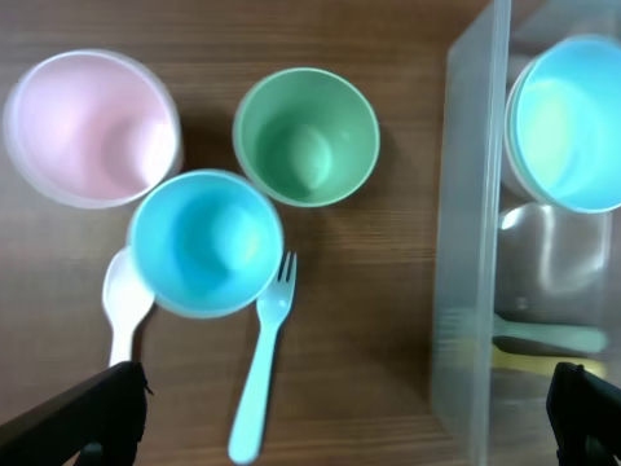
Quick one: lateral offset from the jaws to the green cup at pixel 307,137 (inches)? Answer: 1.2 inches to the left
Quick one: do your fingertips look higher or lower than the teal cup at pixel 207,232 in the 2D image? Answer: lower
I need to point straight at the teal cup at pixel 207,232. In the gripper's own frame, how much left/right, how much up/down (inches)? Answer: 4.0 inches to the left; 2.3 inches down
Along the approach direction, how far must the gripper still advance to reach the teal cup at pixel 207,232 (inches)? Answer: 7.8 inches
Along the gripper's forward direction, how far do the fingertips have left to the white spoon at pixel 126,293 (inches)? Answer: 6.5 inches
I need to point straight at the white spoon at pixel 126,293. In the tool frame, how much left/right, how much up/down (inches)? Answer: 6.0 inches to the left; 3.5 inches down
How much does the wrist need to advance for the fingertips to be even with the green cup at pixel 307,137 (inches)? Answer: 9.5 inches
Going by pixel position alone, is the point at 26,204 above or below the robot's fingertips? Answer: above
